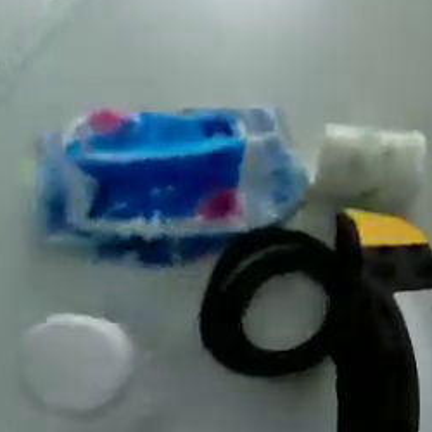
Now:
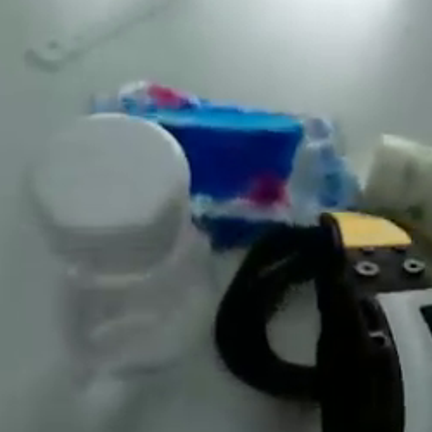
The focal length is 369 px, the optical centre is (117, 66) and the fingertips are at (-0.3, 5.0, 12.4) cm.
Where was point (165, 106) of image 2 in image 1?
[108, 134]
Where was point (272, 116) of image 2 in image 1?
[212, 135]
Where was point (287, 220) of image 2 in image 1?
[242, 227]
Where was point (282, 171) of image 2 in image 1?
[231, 182]
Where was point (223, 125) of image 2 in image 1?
[167, 154]
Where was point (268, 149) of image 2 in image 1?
[215, 167]
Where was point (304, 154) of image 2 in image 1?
[250, 153]
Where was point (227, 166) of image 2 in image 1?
[179, 189]
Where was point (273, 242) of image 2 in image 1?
[241, 242]
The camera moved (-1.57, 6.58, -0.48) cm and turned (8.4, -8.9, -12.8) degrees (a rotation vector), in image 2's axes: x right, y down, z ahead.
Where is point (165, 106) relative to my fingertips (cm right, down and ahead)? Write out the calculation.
Same point in image 1: (108, 134)
Lens distortion: small
Without the rotation = (108, 134) rotated by (-8.4, 8.9, 12.8) degrees = (144, 195)
Disparity in y = 195 - 106 = 89 px
Pixels from centre = 195 - 66 = 129 px
Depth = (focal length * move down - pixels from centre * move ahead) / disparity = (369 * 6.58 - 129 * (-0.48)) / 89 = (2428.02 - (-61.92)) / 89 = 2489.94 / 89 = 28.0 cm
Right of the camera = (x - centre x) * depth / focal length = (165 - 117) * 28.0 / 369 = 3.6 cm
Down from the camera = (y - centre y) * depth / focal length = (106 - 66) * 28.0 / 369 = 3.0 cm
Offset = (right, down, depth) - fingertips = (3.6, 3.0, 28.0) - (-0.3, 5.0, 12.4) = (3.9, -2.0, 15.6) cm
Would the fingertips close on that exact spot? no
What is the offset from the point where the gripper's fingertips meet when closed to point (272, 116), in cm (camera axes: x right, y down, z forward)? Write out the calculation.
Same point in image 1: (212, 135)
Lens distortion: noticeable, but triangulation still works here
Without the rotation = (212, 135) rotated by (-8.4, 8.9, 12.8) degrees = (255, 226)
Disparity in y = 226 - 116 = 110 px
Pixels from centre = 226 - 66 = 160 px
Depth = (focal length * move down - pixels from centre * move ahead) / disparity = (369 * 6.58 - 160 * (-0.48)) / 110 = (2428.02 - (-76.8)) / 110 = 2504.82 / 110 = 22.8 cm
Right of the camera ≈ 10.2 cm
Down from the camera ≈ 3.3 cm
Offset = (right, down, depth) - fingertips = (10.2, 3.3, 22.8) - (-0.3, 5.0, 12.4) = (10.5, -1.7, 10.4) cm
Would the fingertips close on that exact spot? no
